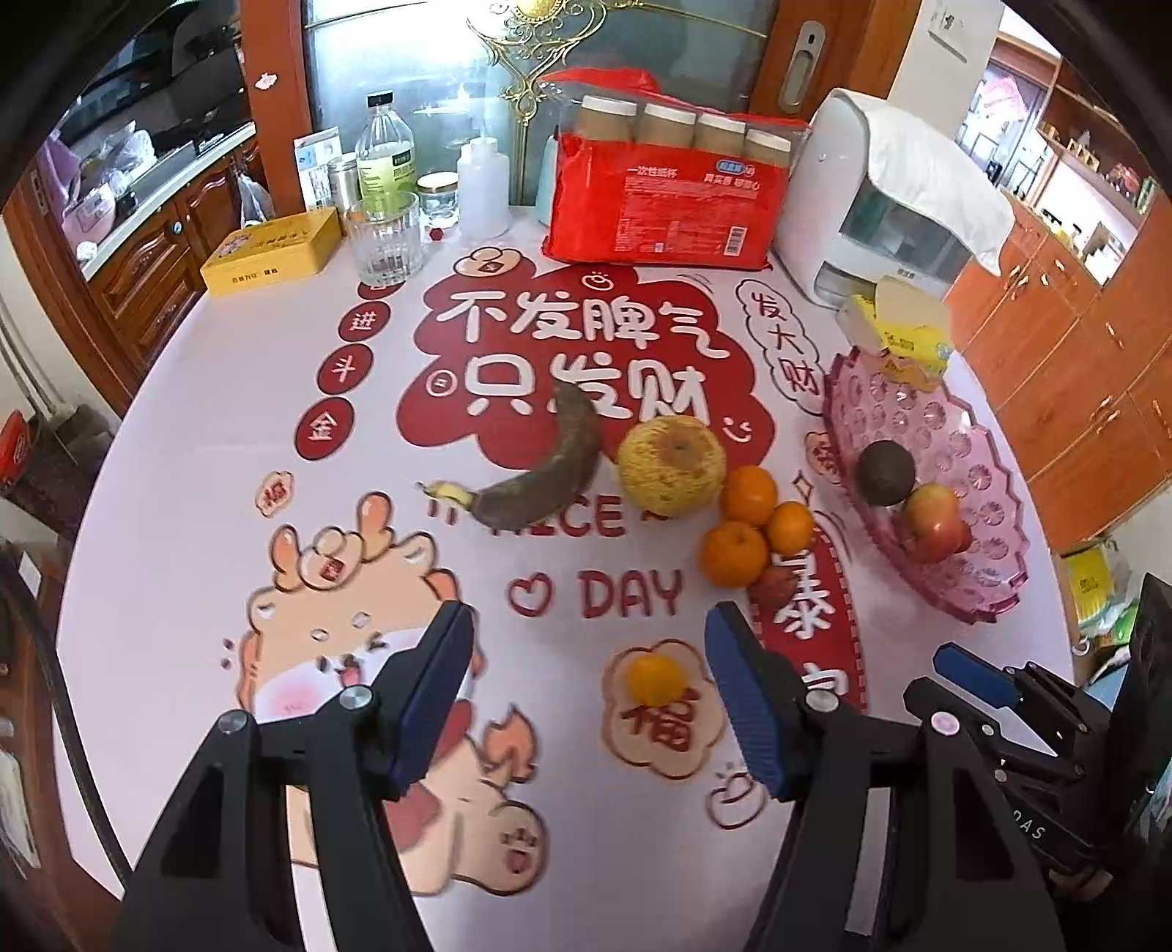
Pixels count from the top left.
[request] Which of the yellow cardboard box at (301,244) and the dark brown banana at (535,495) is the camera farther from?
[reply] The yellow cardboard box.
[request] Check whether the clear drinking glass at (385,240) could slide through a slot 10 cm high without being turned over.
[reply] Yes.
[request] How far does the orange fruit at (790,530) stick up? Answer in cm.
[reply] Approximately 3.7 cm.
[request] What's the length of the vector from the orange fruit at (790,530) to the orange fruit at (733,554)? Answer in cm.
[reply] Approximately 5.2 cm.
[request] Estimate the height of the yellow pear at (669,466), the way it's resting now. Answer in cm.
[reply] Approximately 6.1 cm.
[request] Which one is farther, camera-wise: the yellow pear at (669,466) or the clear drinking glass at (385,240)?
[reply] The clear drinking glass.
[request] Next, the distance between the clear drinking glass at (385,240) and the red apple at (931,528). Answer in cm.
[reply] Approximately 58.0 cm.
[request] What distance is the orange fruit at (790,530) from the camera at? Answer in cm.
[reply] Approximately 29.1 cm.
